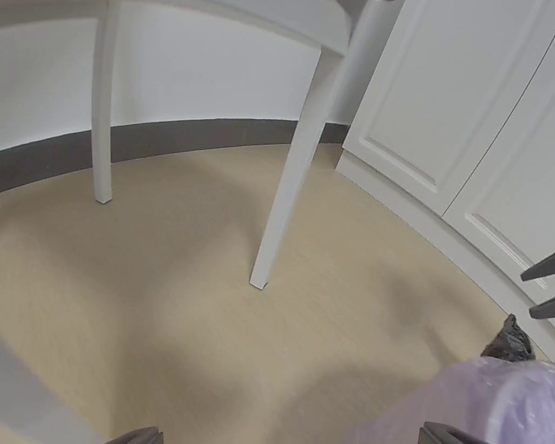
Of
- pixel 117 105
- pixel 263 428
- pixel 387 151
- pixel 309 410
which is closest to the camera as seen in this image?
pixel 263 428

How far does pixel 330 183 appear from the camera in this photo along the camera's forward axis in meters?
0.891

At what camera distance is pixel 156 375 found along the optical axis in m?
0.291

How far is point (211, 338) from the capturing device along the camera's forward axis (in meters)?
0.356

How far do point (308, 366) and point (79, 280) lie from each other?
37.0cm

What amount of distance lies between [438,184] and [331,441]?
711mm

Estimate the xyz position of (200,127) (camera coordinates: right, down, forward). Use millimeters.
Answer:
(-215, -272, 789)

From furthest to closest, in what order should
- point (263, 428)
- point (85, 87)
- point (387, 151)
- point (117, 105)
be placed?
point (387, 151) > point (117, 105) > point (85, 87) > point (263, 428)

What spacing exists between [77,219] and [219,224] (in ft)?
0.914

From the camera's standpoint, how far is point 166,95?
670 millimetres

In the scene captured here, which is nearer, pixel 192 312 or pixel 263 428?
pixel 263 428

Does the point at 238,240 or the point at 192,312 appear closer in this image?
the point at 192,312

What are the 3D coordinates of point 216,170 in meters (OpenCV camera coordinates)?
(-0.161, -0.138, 0.747)

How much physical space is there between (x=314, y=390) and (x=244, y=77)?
80.1cm

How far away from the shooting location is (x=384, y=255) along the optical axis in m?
0.650

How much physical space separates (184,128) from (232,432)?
2.386ft

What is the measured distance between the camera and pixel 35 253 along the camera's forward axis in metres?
0.383

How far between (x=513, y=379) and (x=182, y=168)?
2.448ft

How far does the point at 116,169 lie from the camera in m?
0.638

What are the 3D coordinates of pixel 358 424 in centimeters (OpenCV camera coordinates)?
(11.1, 26.4, 29.9)

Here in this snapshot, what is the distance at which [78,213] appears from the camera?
1.595ft

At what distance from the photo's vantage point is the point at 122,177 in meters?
0.619

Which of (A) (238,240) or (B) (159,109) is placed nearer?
(A) (238,240)
